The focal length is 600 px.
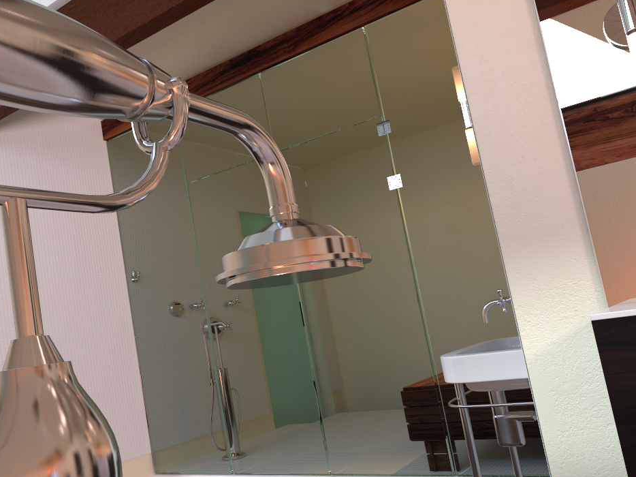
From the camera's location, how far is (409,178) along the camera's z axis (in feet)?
9.63

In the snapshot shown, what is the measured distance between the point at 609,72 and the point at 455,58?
1.42 metres

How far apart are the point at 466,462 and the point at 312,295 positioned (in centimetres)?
113

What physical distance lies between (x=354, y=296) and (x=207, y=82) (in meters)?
1.62

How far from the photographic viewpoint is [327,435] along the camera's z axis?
3141 millimetres

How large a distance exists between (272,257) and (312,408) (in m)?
3.08

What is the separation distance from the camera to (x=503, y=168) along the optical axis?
1.64 meters

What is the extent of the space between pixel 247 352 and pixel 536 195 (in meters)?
2.22

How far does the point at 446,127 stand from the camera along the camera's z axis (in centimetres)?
285

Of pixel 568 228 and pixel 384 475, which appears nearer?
pixel 568 228

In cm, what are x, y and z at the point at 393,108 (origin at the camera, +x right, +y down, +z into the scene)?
(37, -64, 301)

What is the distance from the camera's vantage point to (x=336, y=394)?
123 inches

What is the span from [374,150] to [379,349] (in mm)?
995

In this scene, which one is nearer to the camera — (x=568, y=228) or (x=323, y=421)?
(x=568, y=228)

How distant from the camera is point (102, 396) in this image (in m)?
3.65

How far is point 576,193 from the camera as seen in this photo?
1538 millimetres

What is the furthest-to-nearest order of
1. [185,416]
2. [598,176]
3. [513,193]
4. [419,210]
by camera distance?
[185,416] > [419,210] > [513,193] > [598,176]

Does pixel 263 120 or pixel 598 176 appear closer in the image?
pixel 598 176

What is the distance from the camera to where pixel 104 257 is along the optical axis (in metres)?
3.91

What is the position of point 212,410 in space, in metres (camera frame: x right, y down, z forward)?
(-0.63, 1.03, 3.57)

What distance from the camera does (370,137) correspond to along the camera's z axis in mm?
3071

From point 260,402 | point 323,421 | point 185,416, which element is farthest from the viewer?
point 185,416

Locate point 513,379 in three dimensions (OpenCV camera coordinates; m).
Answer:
(0.58, 0.41, 1.76)
